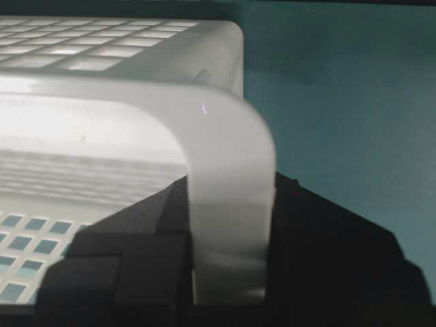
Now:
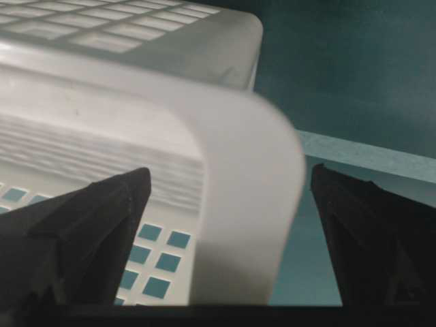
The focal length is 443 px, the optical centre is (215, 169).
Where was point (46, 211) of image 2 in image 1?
on the gripper
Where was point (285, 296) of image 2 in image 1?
out of view
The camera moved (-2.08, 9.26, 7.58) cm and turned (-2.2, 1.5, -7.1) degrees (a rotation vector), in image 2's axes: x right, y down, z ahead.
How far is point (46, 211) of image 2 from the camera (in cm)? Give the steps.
Match in image 1: it moves with the camera, so can't triangulate
Depth by eye ≈ 9.7 cm
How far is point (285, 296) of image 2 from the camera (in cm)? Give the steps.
Match in image 1: out of view, so can't triangulate
Depth by eye ≈ 24.8 cm
